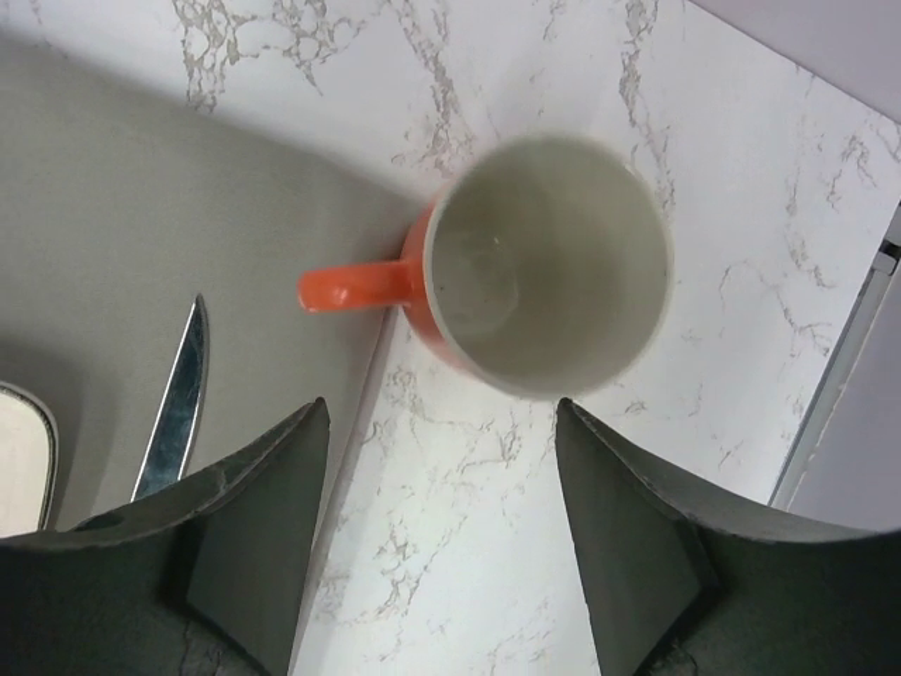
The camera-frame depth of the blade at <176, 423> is 24.4 cm.
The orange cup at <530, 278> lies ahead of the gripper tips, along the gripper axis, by 11.2 cm.
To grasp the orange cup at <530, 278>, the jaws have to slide right.
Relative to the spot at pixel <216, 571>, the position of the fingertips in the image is higher.
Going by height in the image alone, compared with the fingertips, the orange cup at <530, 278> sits higher.
